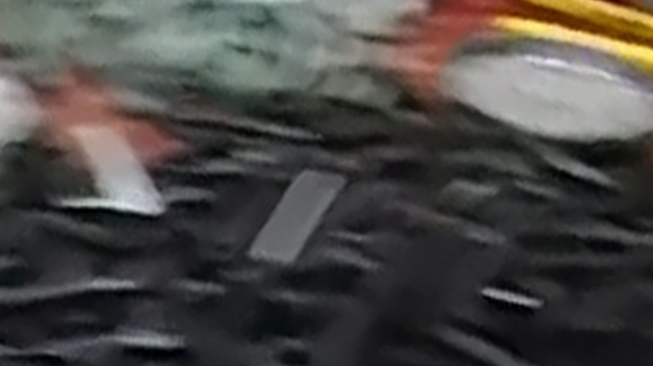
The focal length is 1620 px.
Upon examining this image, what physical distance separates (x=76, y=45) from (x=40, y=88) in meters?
0.037

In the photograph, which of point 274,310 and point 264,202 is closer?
point 274,310

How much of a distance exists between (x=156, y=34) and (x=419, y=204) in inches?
9.90

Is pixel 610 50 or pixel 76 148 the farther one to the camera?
pixel 610 50

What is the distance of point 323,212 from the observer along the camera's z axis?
798 millimetres

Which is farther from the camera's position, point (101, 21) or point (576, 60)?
point (576, 60)

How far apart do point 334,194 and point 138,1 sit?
0.840 ft

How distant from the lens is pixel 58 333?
2.273 feet

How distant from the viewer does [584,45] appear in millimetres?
1100

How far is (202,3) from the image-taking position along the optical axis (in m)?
1.018

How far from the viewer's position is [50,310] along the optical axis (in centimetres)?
69.8

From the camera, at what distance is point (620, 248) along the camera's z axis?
32.89 inches

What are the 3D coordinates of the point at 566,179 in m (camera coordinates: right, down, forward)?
(0.128, -0.002, 0.893)

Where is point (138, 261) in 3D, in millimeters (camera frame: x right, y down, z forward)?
(-86, 36, 743)

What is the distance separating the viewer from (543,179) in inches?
34.75

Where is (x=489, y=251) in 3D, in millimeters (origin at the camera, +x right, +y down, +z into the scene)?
(73, 31, 750)

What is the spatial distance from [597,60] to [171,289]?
0.462 metres

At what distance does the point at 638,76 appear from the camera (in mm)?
1091

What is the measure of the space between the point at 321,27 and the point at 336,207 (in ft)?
0.849

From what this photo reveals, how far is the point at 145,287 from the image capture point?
0.727 metres

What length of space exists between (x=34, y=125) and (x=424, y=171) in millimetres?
213

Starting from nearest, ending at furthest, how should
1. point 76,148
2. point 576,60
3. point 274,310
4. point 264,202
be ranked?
point 274,310 < point 264,202 < point 76,148 < point 576,60

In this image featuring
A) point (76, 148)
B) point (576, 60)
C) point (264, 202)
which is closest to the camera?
point (264, 202)
